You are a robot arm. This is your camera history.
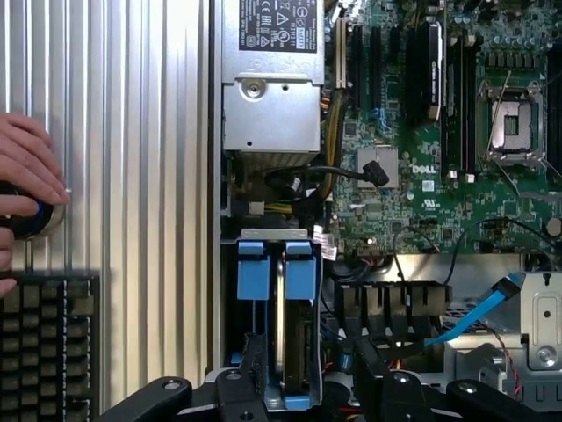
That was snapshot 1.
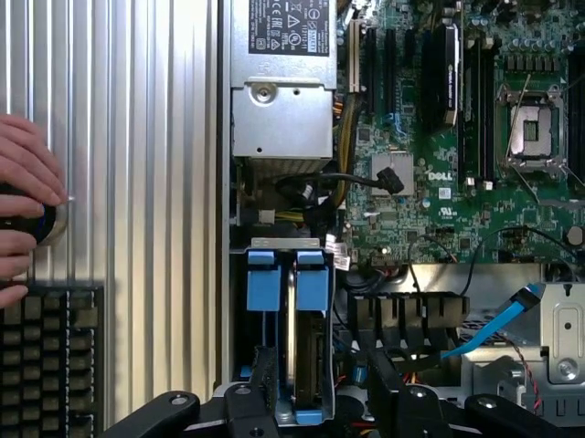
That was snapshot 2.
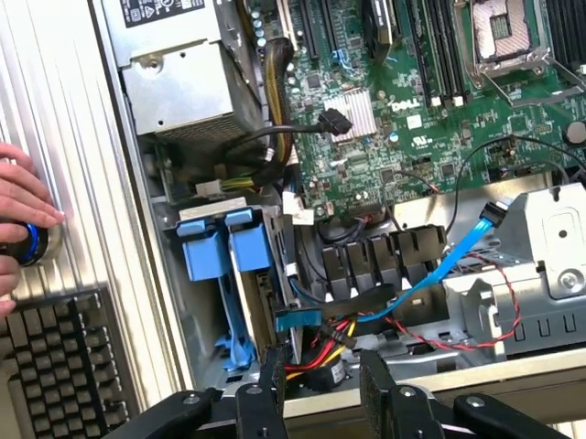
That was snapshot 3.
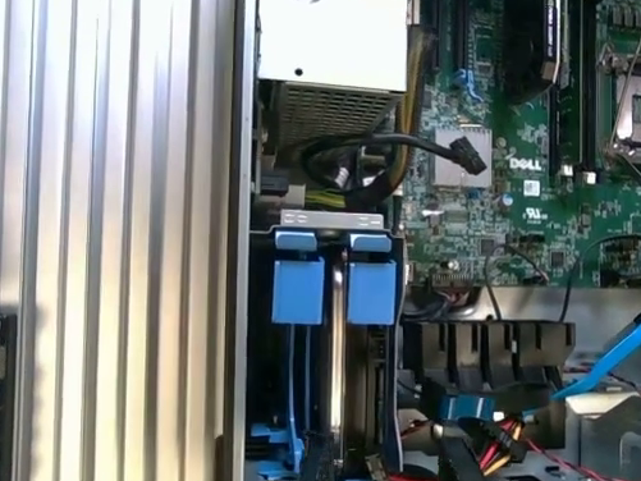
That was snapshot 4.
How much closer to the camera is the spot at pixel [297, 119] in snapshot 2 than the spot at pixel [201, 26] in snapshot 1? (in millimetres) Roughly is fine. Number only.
163
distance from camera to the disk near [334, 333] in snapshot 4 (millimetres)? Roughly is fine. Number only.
219
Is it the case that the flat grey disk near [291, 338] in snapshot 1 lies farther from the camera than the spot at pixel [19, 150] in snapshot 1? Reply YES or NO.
NO.
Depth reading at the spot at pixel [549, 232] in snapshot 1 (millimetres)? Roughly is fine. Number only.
387
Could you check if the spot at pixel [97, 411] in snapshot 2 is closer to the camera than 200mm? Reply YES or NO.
NO.
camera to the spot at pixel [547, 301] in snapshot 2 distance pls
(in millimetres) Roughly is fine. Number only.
305
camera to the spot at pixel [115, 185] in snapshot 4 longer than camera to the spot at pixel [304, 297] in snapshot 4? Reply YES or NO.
YES.
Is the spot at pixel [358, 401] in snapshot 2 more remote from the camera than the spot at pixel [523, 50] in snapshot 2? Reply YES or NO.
NO.
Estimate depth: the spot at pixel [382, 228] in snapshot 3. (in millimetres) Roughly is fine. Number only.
379
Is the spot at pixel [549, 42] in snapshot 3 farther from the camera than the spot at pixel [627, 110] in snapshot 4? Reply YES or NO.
NO.
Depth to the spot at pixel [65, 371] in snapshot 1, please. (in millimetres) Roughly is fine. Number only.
346
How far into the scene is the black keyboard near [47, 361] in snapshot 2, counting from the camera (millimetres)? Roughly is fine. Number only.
342
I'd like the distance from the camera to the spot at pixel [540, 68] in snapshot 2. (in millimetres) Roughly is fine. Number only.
385
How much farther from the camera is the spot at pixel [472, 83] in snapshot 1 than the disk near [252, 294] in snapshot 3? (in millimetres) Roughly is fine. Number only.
137
